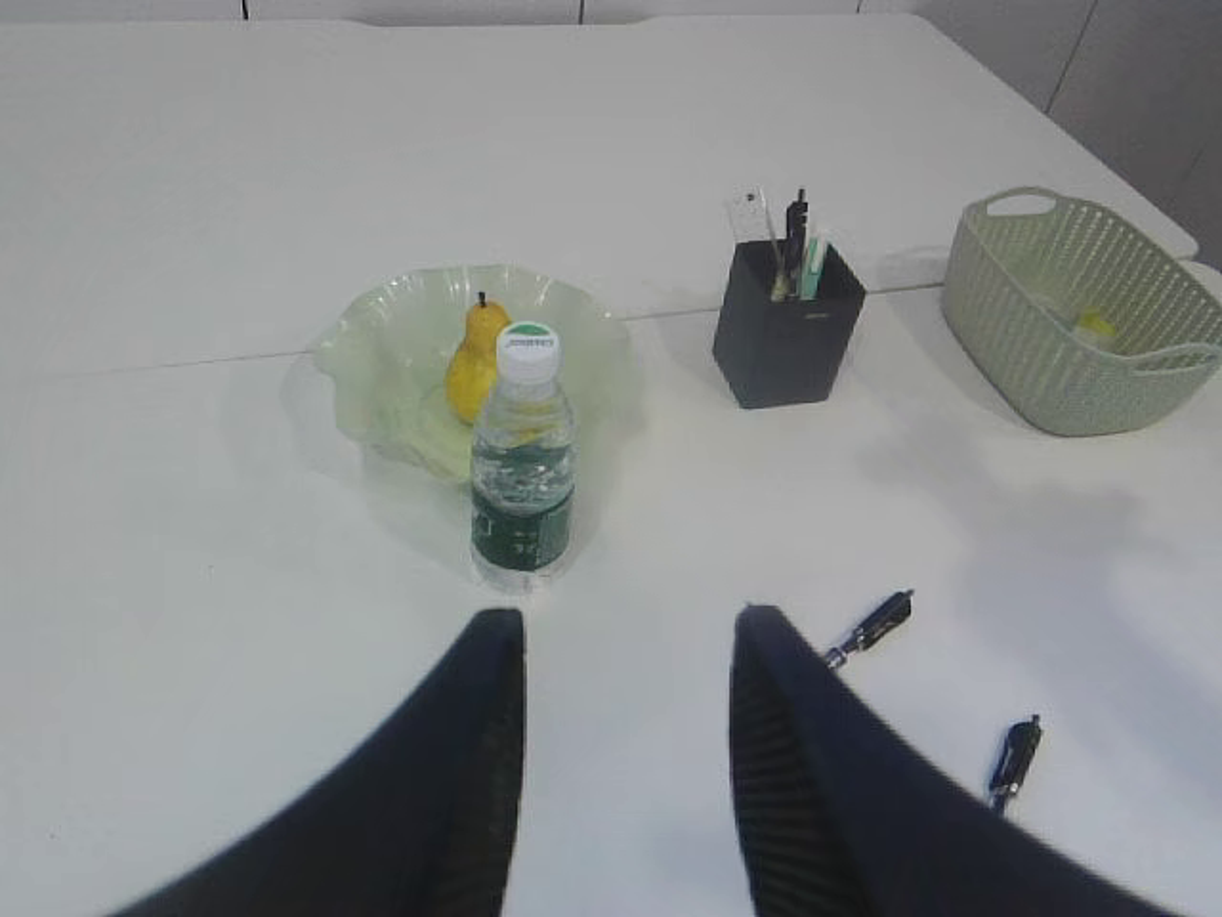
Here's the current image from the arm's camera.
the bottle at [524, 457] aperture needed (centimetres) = 5.5
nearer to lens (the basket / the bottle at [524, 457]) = bottle
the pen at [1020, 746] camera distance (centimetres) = 52.4
